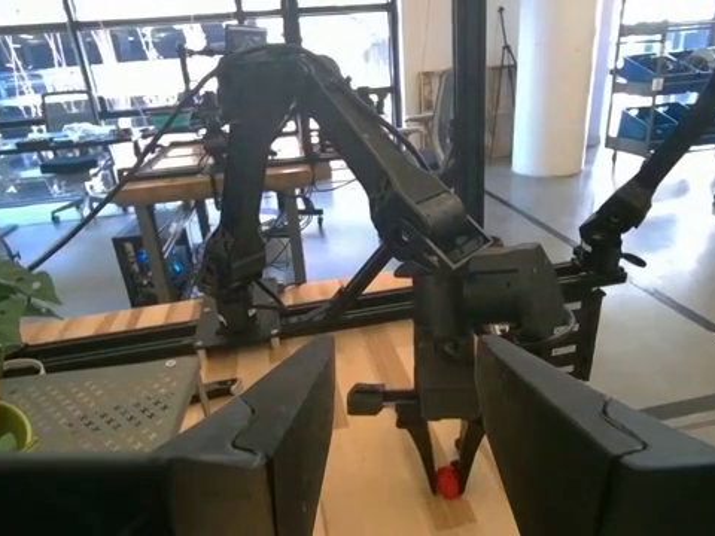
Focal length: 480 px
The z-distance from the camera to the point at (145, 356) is 711 mm.
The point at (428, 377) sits 389 mm from the camera.
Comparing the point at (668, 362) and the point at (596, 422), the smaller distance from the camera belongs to the point at (596, 422).
